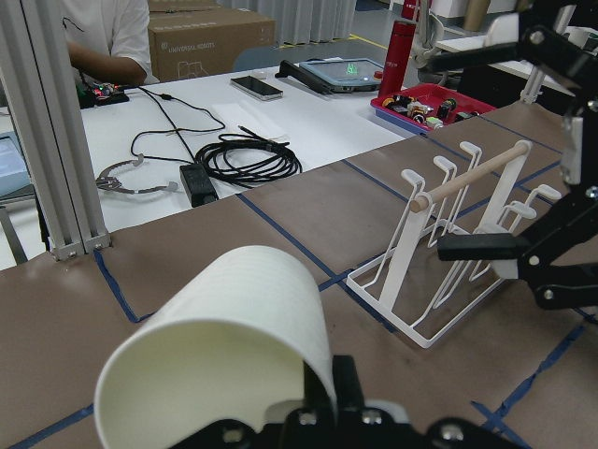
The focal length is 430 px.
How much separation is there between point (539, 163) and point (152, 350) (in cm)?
97.1

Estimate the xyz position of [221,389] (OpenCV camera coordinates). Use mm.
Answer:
(-34, 69, 184)

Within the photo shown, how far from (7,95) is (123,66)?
1072 mm

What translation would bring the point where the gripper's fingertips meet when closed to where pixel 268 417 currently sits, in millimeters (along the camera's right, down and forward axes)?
(-26, 21, 17)

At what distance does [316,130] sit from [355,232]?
0.511m

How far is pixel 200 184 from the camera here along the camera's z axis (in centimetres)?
80.3

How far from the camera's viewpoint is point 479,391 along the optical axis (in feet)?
1.528

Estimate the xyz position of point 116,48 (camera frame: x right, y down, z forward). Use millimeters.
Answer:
(-598, -576, 1399)

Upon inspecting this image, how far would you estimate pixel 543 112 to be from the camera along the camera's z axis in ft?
3.853

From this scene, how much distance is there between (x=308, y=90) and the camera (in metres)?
1.328

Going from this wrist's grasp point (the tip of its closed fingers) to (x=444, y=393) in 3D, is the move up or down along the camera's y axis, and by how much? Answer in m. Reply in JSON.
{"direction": "down", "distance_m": 0.120}

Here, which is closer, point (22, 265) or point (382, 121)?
point (22, 265)

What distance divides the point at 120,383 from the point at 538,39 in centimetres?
34.3

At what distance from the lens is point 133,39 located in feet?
4.650

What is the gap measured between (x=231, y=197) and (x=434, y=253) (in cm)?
32.9

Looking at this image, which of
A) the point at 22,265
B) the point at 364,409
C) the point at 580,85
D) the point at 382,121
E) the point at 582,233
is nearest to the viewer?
the point at 364,409

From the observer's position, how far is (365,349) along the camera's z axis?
1.622ft

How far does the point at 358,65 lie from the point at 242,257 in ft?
4.665

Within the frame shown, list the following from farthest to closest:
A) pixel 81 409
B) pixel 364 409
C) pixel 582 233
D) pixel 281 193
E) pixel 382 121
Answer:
1. pixel 382 121
2. pixel 281 193
3. pixel 81 409
4. pixel 582 233
5. pixel 364 409

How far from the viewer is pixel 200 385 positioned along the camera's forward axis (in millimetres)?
179

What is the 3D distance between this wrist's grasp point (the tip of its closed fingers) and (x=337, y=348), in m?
0.341

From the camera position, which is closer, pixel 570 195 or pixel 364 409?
pixel 364 409

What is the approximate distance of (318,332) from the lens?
14.8 centimetres

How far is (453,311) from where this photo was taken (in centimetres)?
55.4

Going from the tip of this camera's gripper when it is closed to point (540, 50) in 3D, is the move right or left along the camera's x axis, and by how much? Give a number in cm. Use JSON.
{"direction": "right", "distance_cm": 16.1}

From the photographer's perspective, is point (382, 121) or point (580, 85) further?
point (382, 121)

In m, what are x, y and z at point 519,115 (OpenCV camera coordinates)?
(0.571, -0.291, 1.135)
